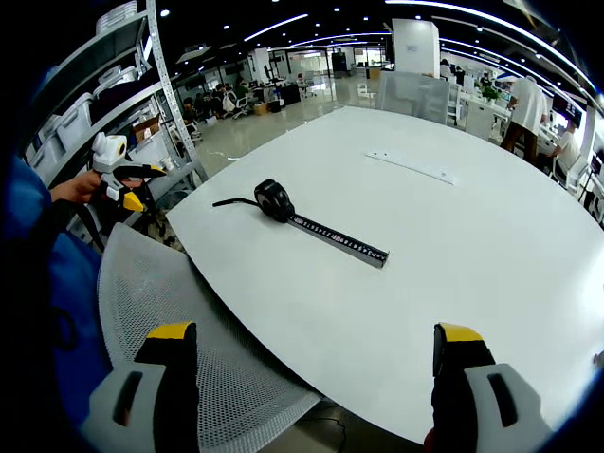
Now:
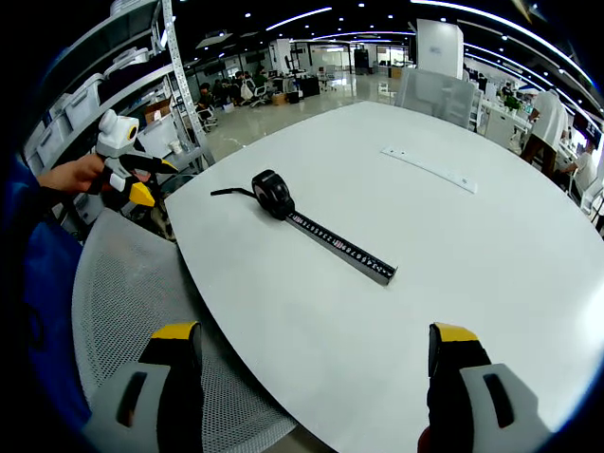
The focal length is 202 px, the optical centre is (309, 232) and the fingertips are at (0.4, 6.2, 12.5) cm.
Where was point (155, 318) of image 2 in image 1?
[180, 317]
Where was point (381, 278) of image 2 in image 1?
[376, 262]
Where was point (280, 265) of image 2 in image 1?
[287, 261]
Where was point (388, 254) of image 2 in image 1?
[380, 243]
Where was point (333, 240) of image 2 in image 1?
[332, 235]
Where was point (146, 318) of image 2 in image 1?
[169, 319]
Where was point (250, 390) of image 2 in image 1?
[272, 376]
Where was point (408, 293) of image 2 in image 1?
[402, 277]
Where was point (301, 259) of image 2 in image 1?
[305, 254]
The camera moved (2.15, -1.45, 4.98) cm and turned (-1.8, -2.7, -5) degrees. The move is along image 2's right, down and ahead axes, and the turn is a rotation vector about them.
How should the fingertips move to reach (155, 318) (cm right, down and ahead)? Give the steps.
Match in image 1: (180, 317)
Lens distortion: too large to triangulate
Depth ~ 19.9 cm
Right of the camera ~ -21.3 cm
Down from the camera ~ 12.0 cm
Offset = (right, down, depth) - fingertips = (-21.3, 12.0, 19.9) - (0.4, 6.2, 12.5) = (-21.7, 5.8, 7.4) cm
If I closed now, would that point be between the fingertips? no
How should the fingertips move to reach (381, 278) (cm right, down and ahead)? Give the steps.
Match in image 1: (376, 262)
Lens distortion: small
Without the rotation = (376, 262) rotated by (1.8, 2.7, 5) degrees = (384, 262)
Parallax in y = 262 - 278 = -16 px
Pixels from centre = 262 - 232 = 30 px
Depth = (focal length * move down - pixels from centre * move ahead) / parallax = (202 * (-1.45) - 30 * 4.98) / (-16) = (-292.9 - 149.4) / (-16) = -442.3 / (-16) = 27.6 cm
Right of the camera ~ 10.6 cm
Down from the camera ~ 6.8 cm
Offset = (right, down, depth) - fingertips = (10.6, 6.8, 27.6) - (0.4, 6.2, 12.5) = (10.2, 0.6, 15.1) cm
If I closed now, would that point be between the fingertips? no
